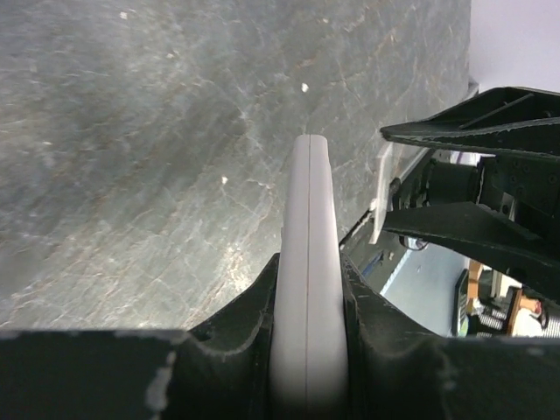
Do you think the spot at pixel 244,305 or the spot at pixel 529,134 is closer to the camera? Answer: The spot at pixel 244,305.
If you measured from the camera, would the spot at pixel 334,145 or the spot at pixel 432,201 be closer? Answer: The spot at pixel 334,145.
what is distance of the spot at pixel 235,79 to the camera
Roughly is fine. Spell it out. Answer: Twenty-two centimetres.
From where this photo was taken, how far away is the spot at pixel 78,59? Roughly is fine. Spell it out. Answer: Sixteen centimetres.
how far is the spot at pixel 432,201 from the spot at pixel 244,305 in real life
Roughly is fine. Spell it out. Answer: Forty-five centimetres.
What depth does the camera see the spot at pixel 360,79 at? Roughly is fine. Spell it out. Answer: Thirty-three centimetres.
